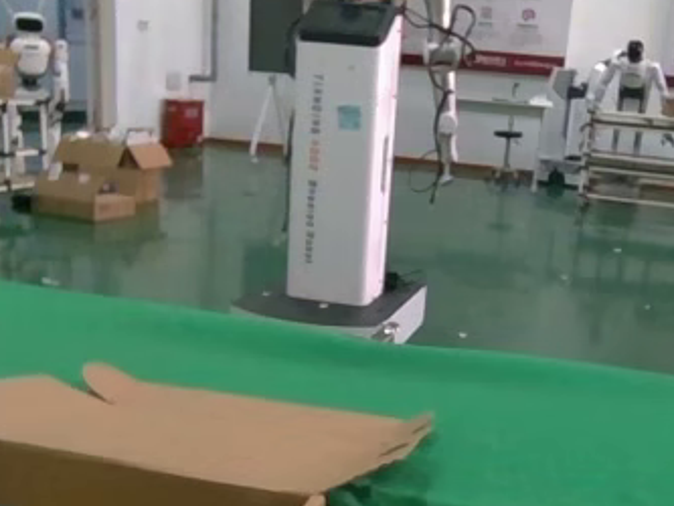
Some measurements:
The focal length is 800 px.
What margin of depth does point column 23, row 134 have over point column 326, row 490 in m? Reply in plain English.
Depth difference is 5.06 metres.
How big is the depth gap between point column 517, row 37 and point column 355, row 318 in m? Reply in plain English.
It's 3.71 metres farther away.
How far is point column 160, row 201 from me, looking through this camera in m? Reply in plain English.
Its depth is about 5.45 metres.
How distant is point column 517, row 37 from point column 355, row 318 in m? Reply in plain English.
That's roughly 4.40 metres.
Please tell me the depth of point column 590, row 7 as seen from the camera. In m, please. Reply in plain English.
Looks like 6.10 metres.
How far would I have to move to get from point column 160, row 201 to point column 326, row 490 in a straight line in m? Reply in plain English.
Somewhere around 5.13 metres.
